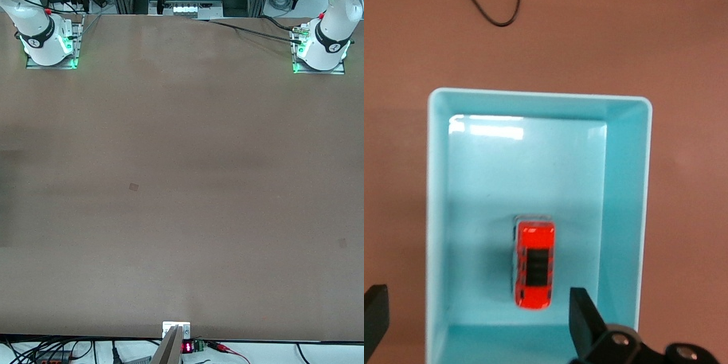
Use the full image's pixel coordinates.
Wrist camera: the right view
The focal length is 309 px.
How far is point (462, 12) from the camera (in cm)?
41.1
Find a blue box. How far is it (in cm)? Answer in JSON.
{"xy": [626, 197], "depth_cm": 37.6}
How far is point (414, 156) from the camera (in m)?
0.419
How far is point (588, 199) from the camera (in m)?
0.437
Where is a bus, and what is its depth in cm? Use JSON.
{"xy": [534, 263], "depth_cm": 37.9}
